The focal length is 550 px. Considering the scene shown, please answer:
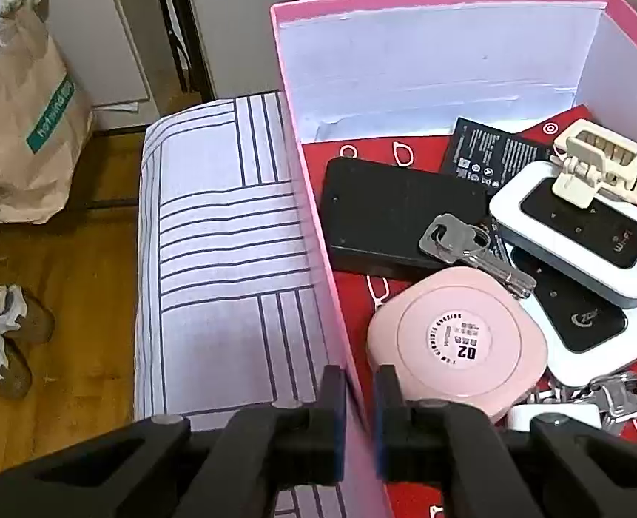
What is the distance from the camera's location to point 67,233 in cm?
117.1

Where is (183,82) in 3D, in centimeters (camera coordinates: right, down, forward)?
(-34.9, -44.9, 133.7)

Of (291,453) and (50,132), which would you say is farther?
(50,132)

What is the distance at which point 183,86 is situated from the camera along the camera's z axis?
1347mm

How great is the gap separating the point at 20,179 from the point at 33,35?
0.273m

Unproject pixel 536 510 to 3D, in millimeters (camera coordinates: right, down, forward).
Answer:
(27, 32, 61)

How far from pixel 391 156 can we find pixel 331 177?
0.047m

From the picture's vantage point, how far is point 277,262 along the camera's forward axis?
0.986 ft

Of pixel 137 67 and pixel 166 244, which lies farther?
pixel 137 67

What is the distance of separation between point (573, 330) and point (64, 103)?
998 mm

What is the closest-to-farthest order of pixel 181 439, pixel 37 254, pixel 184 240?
1. pixel 181 439
2. pixel 184 240
3. pixel 37 254

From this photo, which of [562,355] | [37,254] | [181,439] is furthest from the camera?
[37,254]

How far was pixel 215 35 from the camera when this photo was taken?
1.024 m

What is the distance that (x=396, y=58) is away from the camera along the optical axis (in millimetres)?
293

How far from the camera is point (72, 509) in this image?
61mm

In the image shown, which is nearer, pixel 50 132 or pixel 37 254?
pixel 50 132

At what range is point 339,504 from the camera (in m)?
0.222

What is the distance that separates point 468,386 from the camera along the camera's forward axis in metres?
0.218

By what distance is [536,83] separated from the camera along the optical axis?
320 millimetres

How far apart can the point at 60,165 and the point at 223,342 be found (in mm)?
839

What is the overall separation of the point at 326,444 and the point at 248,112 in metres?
0.310

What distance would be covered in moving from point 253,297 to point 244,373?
0.043 metres

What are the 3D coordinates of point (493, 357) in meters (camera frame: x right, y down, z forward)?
(0.074, 0.042, 0.224)
